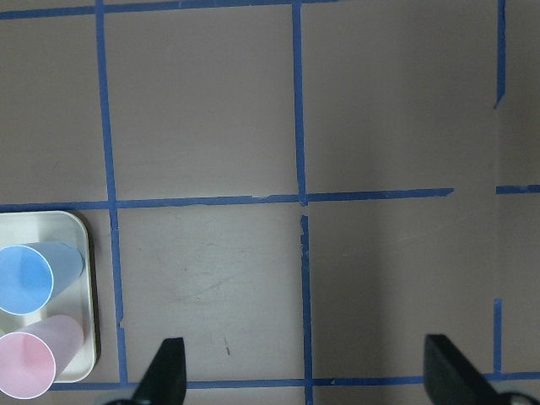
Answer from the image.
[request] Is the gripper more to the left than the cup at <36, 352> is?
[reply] Nope
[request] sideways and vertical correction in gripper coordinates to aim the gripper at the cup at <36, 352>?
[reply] Left: 29.3 cm, down: 15.1 cm.
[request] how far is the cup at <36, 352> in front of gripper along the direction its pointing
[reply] Approximately 28.2 cm.
